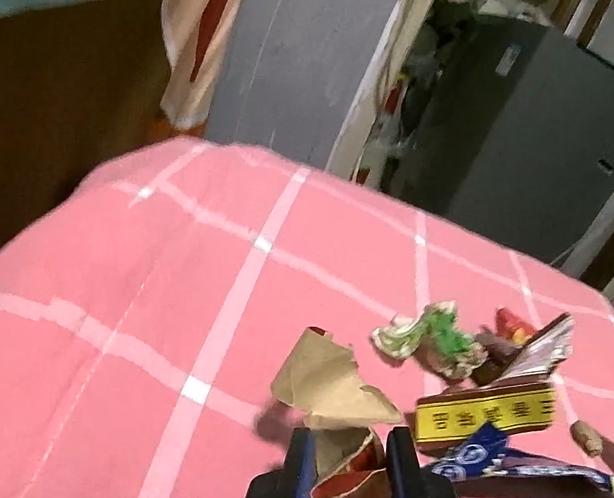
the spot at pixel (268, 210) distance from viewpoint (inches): 10
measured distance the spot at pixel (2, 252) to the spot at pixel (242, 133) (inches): 20
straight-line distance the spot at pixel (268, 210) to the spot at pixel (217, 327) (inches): 4
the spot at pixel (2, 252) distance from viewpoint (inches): 7
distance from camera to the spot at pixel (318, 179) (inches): 13
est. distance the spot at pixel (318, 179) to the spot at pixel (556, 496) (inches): 11
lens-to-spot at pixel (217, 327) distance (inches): 7
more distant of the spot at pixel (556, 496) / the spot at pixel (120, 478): spot at pixel (556, 496)
